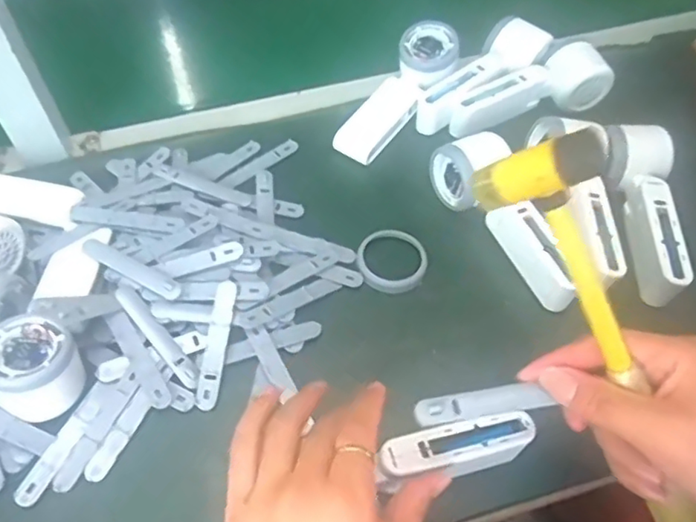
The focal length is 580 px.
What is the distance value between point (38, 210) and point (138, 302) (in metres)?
0.143

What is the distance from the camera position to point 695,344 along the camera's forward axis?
307 millimetres

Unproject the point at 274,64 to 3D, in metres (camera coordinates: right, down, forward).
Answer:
(-0.185, -0.496, 1.459)

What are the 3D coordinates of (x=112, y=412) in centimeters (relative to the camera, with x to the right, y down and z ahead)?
(-16.4, 10.5, 39.8)

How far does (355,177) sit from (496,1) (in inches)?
27.79

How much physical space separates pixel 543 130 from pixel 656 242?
133 millimetres

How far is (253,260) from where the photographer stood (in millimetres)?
459

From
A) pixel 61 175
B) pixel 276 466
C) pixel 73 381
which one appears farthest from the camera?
pixel 61 175

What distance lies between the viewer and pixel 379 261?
48.5 cm

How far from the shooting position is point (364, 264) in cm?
48.0

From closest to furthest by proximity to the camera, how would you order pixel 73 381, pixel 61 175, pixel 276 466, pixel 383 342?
1. pixel 276 466
2. pixel 73 381
3. pixel 383 342
4. pixel 61 175

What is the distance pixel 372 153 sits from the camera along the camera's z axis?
0.539m

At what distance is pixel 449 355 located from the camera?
463mm

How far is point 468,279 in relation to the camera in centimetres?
48.3

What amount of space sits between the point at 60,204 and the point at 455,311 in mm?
346

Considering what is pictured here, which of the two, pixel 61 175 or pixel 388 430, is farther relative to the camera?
pixel 61 175

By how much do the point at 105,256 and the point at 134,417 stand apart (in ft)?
0.426

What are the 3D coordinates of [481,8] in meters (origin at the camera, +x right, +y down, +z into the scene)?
(0.250, -0.474, 1.104)

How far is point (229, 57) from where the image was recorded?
1.466 metres

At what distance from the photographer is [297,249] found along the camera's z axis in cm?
48.2

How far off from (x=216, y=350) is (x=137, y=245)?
11.2cm

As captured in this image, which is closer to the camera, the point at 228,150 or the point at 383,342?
the point at 383,342

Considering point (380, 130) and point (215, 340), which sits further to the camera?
point (380, 130)
